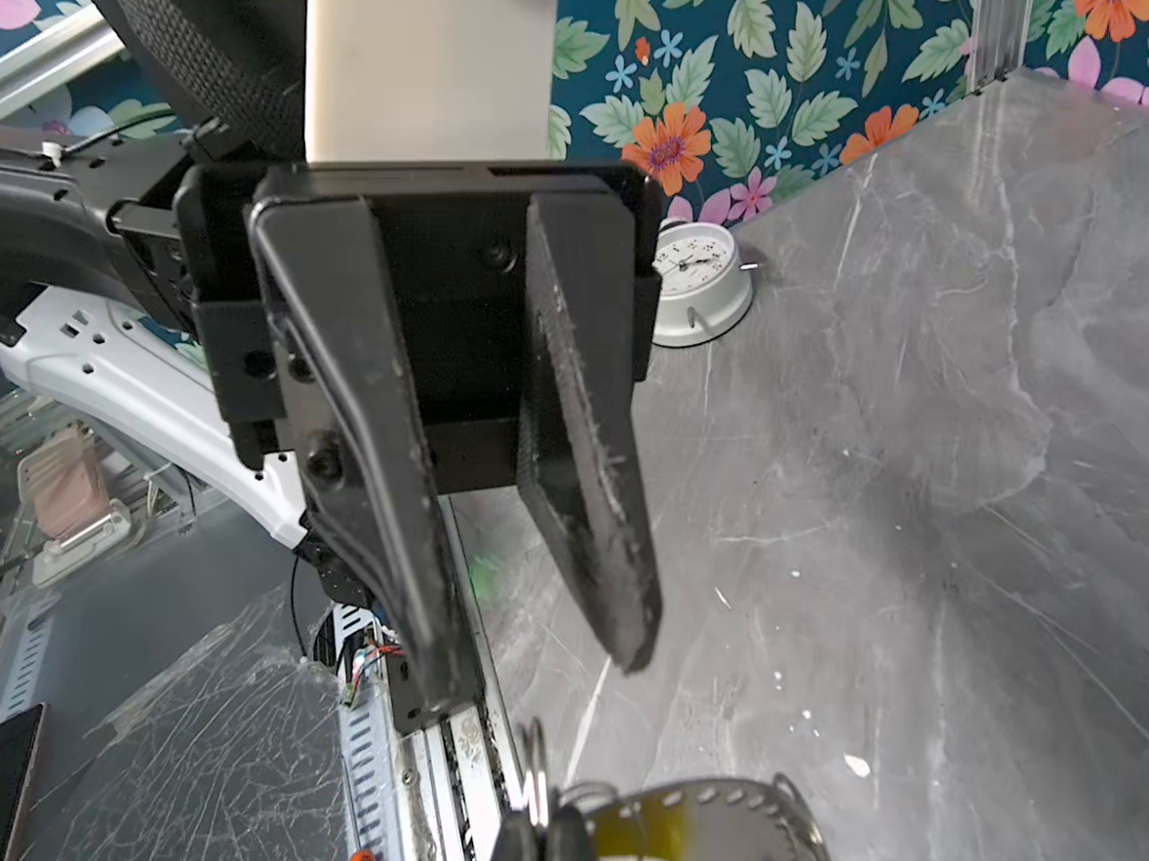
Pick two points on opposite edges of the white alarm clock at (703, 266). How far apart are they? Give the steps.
Actual size: about 11.3 cm
Edges: (703, 222), (703, 341)
Size in pixels = 341 - 222 = 119 px
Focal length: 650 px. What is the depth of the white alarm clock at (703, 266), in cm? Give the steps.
Distance from the camera = focal length * actual size / size in pixels = 650 * 11.3 / 119 = 61.7 cm
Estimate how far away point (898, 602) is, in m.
0.415
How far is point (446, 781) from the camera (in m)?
0.447
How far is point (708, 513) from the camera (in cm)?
50.5
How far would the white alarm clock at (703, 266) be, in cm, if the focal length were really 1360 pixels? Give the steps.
Distance from the camera = focal length * actual size / size in pixels = 1360 * 11.3 / 119 = 129.1 cm
